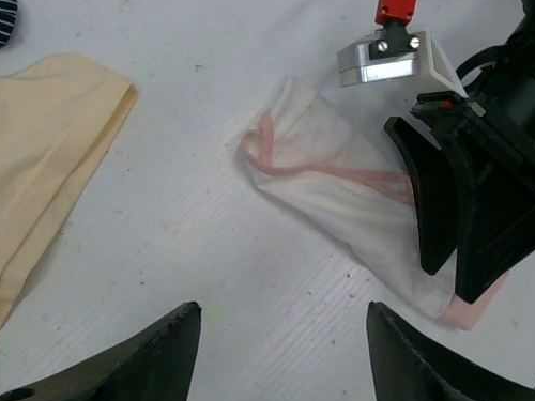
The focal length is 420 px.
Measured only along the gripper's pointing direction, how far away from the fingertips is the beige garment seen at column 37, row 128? I'd say 5.5 inches.
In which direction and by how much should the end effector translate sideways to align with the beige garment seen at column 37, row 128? 6.1 inches left, roughly.
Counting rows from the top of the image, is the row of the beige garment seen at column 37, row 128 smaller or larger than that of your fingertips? The row number is smaller for the beige garment seen at column 37, row 128.
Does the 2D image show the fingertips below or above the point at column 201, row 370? In the 2D image, the fingertips are above the point at column 201, row 370.
